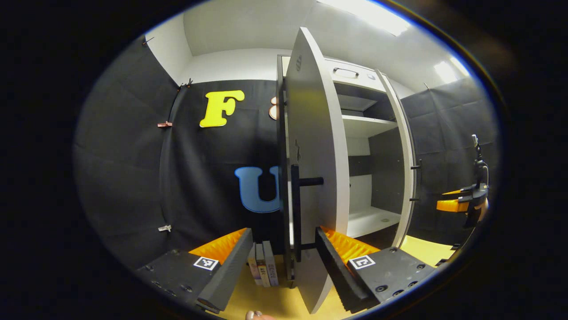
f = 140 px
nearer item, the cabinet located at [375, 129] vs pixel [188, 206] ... cabinet located at [375, 129]
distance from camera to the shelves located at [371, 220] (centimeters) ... 47.3
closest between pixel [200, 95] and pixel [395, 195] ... pixel [395, 195]
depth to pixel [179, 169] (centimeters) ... 65.6
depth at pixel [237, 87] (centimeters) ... 77.4
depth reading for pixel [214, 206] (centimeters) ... 67.7
